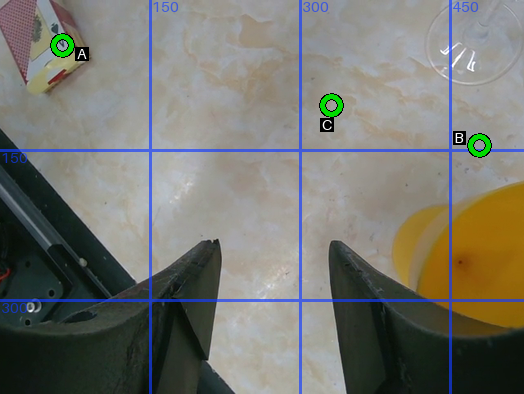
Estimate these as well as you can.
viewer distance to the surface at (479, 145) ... 0.259 m
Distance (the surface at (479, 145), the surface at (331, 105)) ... 0.119 m
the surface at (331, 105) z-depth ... 0.293 m
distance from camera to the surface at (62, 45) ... 0.347 m
